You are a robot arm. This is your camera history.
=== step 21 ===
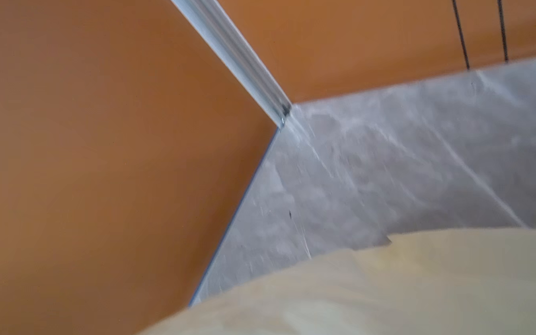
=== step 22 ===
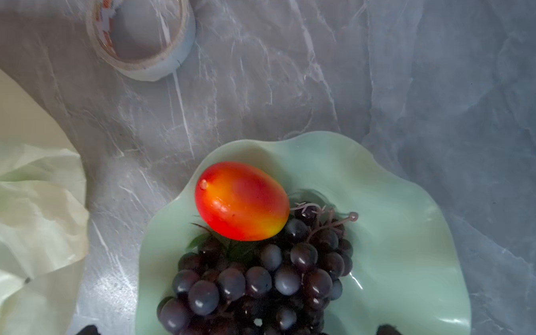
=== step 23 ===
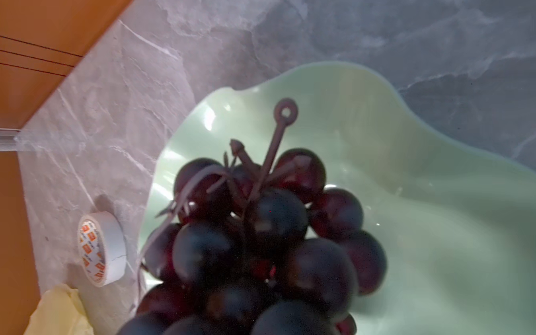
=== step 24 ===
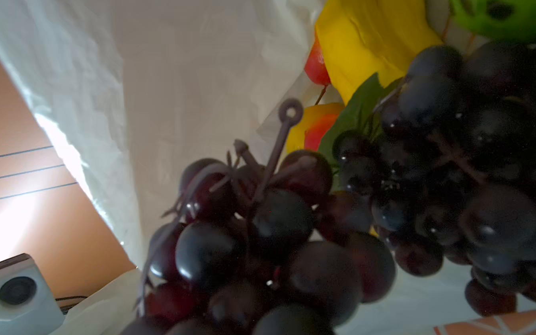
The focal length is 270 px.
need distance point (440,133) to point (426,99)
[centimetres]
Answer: 1.8 centimetres
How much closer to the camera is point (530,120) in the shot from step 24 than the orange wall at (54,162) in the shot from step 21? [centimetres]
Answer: 26.5 centimetres
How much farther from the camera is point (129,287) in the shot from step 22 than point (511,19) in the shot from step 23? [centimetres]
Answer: 10.5 centimetres
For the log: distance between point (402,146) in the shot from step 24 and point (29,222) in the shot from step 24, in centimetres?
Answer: 63.5 centimetres
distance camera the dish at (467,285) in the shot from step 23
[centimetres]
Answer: 14.2 centimetres
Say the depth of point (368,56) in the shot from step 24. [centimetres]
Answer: 16.0 centimetres
